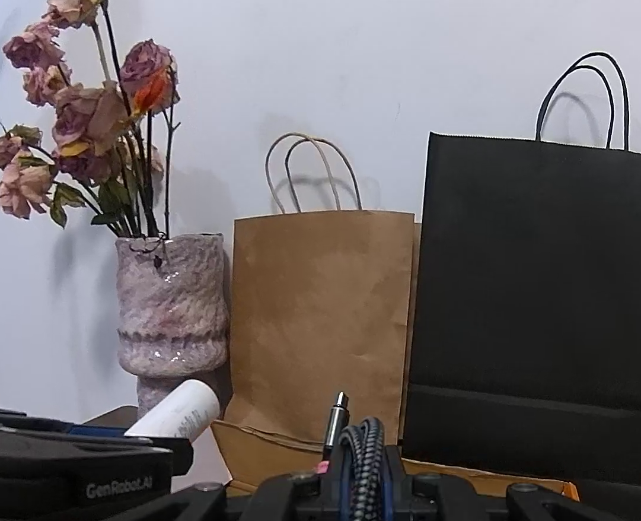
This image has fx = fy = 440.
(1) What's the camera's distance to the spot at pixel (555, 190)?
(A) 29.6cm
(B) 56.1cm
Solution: A
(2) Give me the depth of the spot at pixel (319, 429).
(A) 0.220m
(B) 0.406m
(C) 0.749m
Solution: B
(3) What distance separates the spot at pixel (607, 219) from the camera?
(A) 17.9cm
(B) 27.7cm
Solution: B
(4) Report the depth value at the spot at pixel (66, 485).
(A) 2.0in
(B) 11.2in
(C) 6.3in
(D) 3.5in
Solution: D
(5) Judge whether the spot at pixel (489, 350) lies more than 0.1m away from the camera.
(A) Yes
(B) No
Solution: A
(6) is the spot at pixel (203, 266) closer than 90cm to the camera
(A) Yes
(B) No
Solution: A
